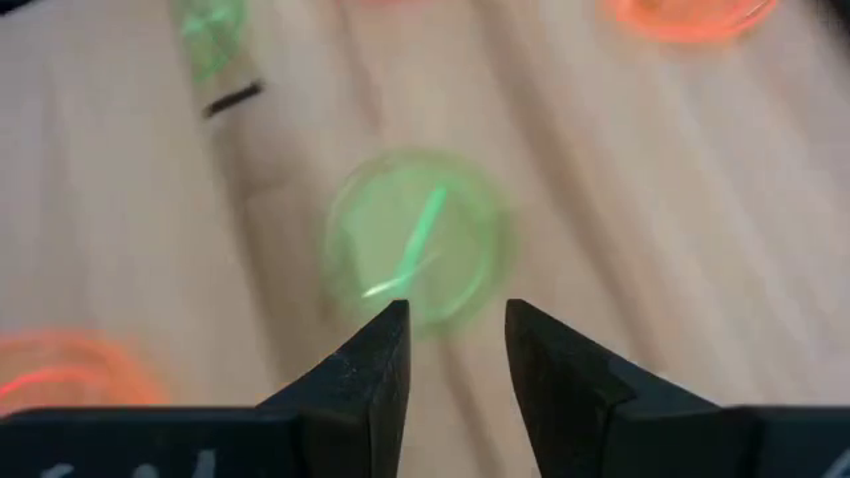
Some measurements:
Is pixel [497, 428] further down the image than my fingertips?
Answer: yes
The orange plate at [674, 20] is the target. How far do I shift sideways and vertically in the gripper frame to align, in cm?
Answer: right 21.5 cm, then up 10.8 cm
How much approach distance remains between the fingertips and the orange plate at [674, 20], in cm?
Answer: 33.3 cm
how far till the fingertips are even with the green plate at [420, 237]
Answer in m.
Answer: 0.239 m
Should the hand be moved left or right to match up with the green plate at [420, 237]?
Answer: left
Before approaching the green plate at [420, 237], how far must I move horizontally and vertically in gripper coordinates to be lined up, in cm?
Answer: left 1.2 cm, then down 6.4 cm
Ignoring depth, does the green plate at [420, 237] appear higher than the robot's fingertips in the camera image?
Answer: yes
